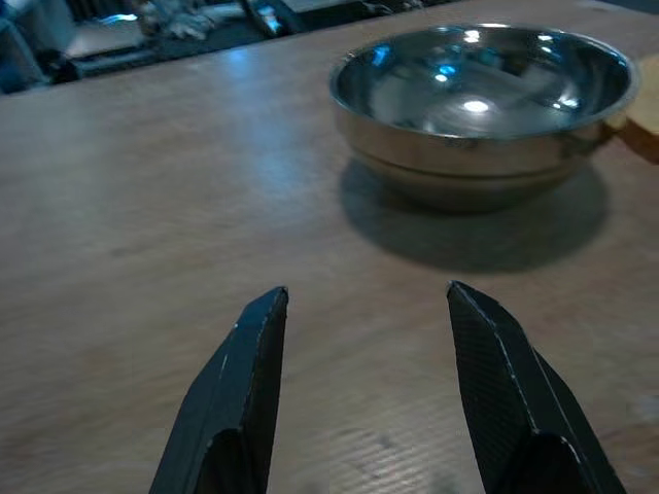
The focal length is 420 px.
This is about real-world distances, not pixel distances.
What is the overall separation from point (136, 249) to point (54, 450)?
0.121 meters

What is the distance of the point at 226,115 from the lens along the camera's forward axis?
39.7 centimetres

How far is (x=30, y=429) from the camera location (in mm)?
174

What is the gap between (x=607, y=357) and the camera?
166 millimetres

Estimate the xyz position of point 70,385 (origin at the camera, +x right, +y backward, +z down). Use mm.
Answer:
(-120, -188, 64)

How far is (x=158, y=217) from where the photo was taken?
0.919ft

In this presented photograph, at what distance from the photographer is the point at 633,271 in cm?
19.7

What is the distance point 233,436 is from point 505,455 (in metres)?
0.047

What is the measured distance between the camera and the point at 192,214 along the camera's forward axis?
0.278 m

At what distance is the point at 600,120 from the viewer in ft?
0.618

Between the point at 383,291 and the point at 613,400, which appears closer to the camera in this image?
the point at 613,400

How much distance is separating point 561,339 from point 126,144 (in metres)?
0.373

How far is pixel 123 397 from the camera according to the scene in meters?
0.180

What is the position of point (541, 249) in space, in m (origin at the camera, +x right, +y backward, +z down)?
(0.107, -0.215, 0.003)

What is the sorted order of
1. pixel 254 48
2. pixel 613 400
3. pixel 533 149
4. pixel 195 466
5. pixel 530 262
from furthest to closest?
1. pixel 254 48
2. pixel 530 262
3. pixel 533 149
4. pixel 613 400
5. pixel 195 466

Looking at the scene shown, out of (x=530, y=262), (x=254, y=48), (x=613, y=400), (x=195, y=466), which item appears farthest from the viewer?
(x=254, y=48)

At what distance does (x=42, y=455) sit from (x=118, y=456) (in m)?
0.032

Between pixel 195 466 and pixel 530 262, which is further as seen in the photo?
pixel 530 262

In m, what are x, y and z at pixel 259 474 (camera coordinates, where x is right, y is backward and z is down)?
(-0.013, -0.076, 0.042)

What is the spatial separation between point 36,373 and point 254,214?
141 mm

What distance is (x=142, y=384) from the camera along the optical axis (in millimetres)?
184

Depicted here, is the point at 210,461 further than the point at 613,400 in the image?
No

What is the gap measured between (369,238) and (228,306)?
0.086 m
